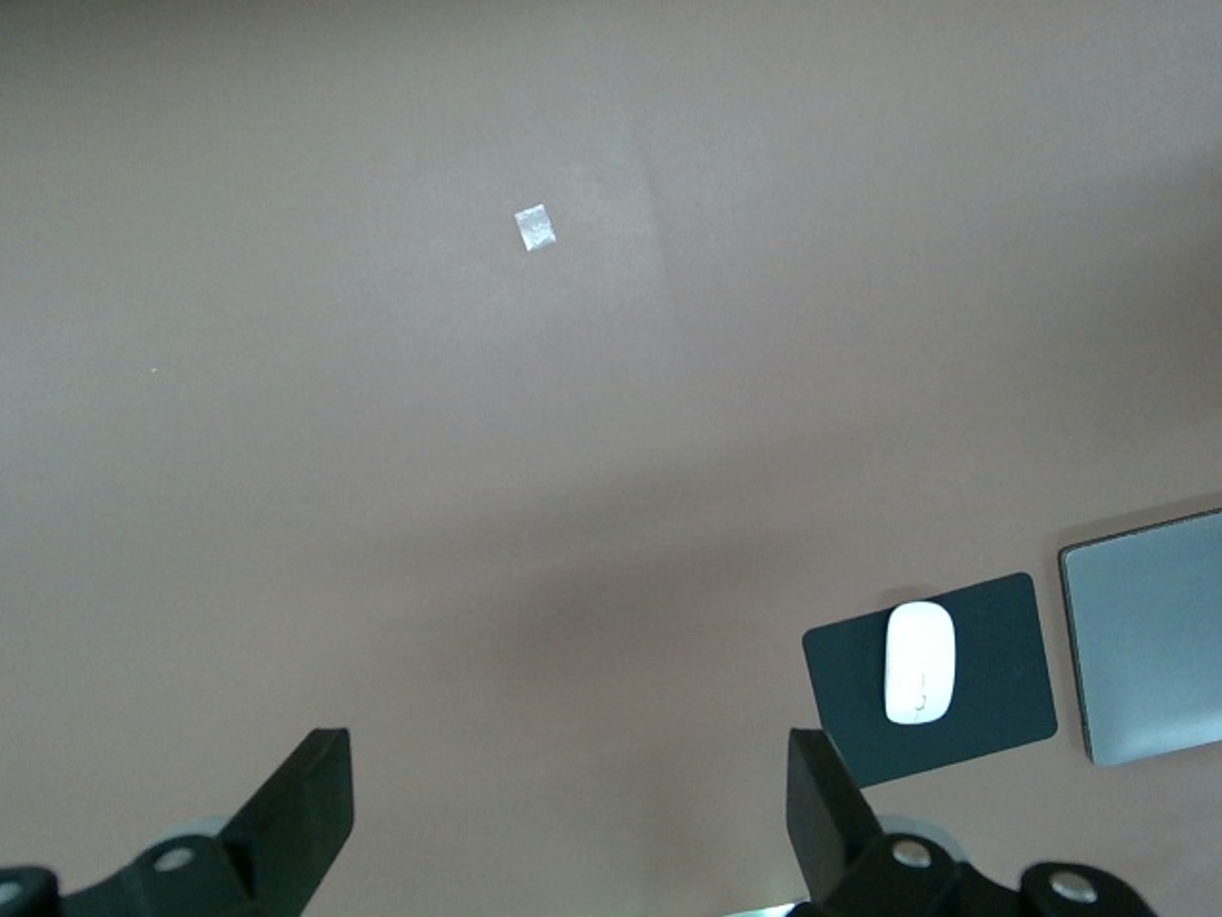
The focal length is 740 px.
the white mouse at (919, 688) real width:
0.059 m
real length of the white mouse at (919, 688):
0.109 m
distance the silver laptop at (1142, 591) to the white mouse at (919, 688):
0.214 m
